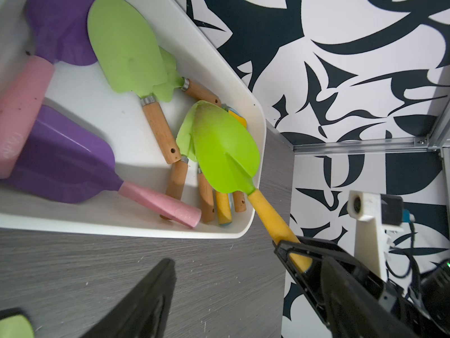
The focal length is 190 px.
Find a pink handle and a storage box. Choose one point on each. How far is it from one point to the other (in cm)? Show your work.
Pink handle: at (156, 201), depth ≈ 22.5 cm
Storage box: at (81, 95), depth ≈ 20.1 cm
Gap across the image ≈ 13.0 cm
Depth gap = 22.5 - 20.1 = 2.4 cm
Straight-line distance = sqrt(gap across the image^2 + depth gap^2) = sqrt(13.0^2 + 2.4^2) = 13.2 cm
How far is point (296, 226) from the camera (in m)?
0.749
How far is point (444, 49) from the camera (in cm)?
30.8
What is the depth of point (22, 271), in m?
0.173
